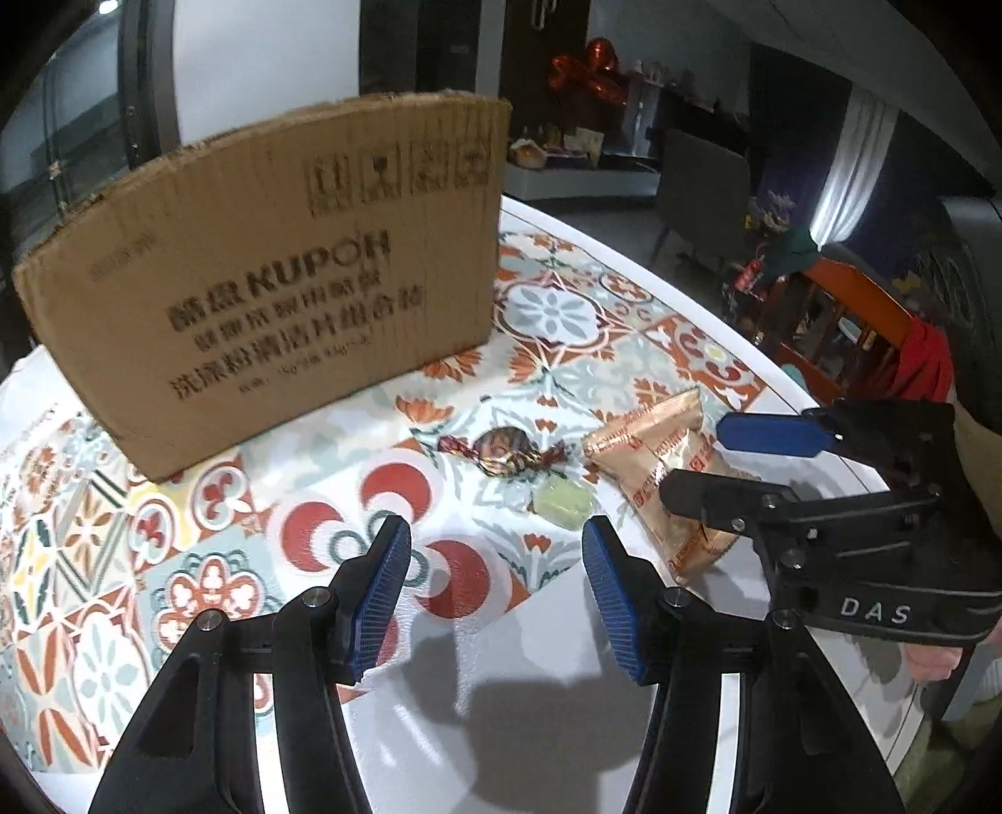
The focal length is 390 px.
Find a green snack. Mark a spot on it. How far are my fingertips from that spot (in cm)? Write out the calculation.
Where the fingertips would meet: pixel (495, 525), depth ≈ 13.1 cm
Green snack: pixel (562, 501), depth ≈ 16.5 cm
Ahead = object depth - fingertip depth = 16.5 - 13.1 = 3.4 cm
Right of the fingertips ≈ 2.9 cm
Down from the fingertips ≈ -0.1 cm
Distance = √(ahead² + right² + down²) = √(3.4² + 2.9² + (-0.1)²) = 4.5 cm
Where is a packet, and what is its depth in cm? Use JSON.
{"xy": [638, 448], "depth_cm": 16.4}
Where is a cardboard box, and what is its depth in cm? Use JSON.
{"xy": [287, 264], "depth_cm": 12.9}
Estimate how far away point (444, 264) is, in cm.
17.6
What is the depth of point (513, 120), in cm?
183.8
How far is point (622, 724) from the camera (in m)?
0.11
